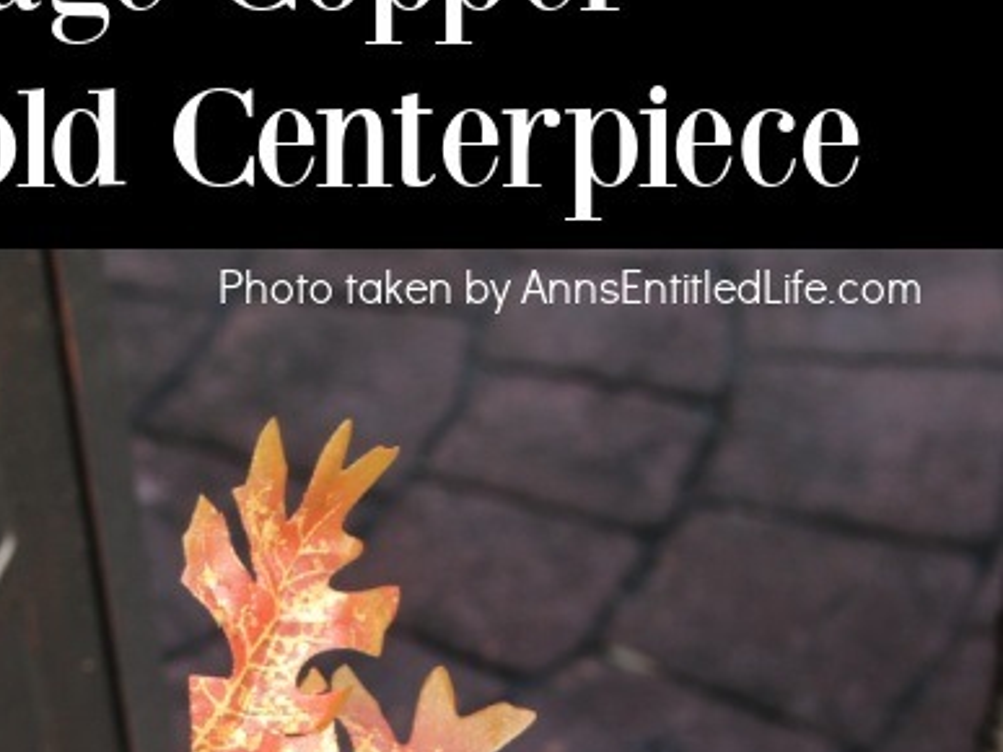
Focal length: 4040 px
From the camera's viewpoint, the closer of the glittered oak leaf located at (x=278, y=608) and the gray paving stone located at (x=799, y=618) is the glittered oak leaf.
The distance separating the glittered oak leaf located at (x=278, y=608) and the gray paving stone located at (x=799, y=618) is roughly 122.6 centimetres.
